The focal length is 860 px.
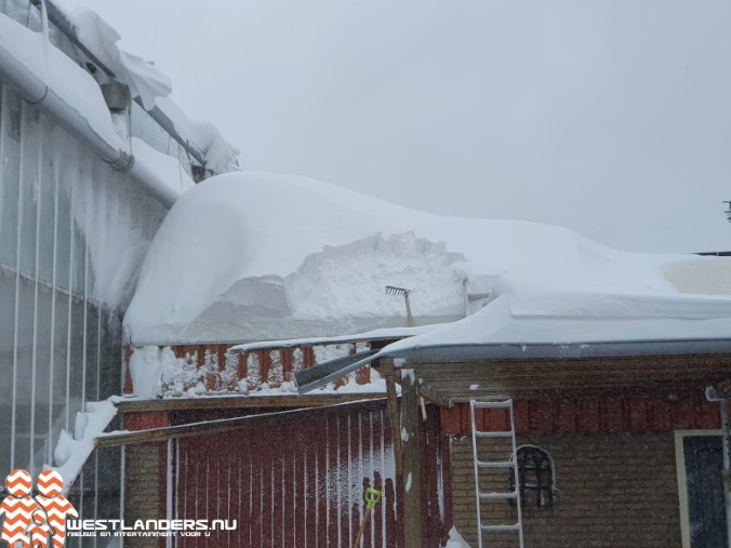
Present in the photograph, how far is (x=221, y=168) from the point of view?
15.8m

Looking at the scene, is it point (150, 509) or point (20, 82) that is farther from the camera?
point (150, 509)

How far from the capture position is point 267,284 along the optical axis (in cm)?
993

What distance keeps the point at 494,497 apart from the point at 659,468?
66.5 inches

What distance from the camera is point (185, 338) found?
32.8 feet

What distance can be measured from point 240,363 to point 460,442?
8.73 ft

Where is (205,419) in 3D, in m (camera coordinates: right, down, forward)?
(-1.89, 1.73, 10.17)

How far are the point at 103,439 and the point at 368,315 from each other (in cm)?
314

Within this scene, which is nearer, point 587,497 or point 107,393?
point 587,497

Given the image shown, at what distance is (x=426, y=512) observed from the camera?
31.3ft

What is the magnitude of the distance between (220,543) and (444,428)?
9.77 ft

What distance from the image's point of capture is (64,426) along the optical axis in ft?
30.4

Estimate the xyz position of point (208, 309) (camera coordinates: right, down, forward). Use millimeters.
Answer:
(-1835, 416, 10013)

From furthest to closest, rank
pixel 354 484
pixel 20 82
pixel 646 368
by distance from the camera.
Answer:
pixel 354 484
pixel 20 82
pixel 646 368

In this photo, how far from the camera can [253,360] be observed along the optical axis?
983 centimetres

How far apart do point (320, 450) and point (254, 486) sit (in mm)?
873

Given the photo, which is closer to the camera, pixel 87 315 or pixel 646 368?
pixel 646 368

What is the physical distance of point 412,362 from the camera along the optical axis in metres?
5.18

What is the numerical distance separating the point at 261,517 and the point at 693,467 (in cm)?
474

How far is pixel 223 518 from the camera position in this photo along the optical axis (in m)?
9.89

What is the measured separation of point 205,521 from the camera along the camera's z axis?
9895mm

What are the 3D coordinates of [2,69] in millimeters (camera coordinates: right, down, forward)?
(-3307, -1863, 7821)

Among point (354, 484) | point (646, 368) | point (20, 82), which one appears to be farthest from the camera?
point (354, 484)
